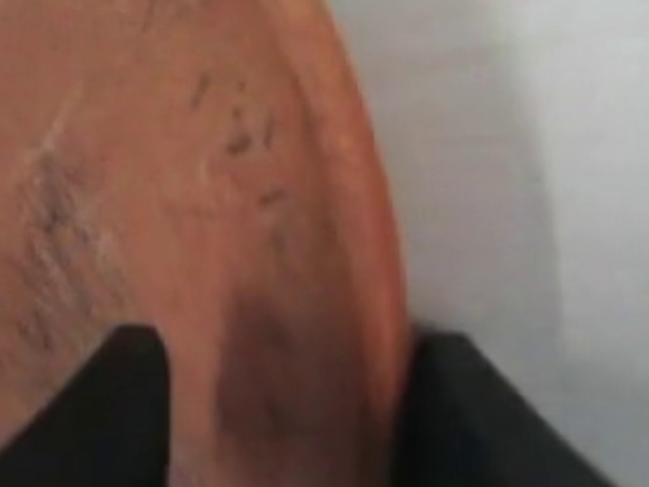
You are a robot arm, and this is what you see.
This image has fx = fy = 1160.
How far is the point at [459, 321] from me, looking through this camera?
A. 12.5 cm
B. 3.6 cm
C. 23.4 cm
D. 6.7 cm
A.
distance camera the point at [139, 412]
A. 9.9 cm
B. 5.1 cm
A.
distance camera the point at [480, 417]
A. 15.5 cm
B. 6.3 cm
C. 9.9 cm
C.
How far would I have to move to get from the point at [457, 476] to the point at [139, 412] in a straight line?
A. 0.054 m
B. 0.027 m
B.
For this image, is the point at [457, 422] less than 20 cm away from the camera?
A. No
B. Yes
B.
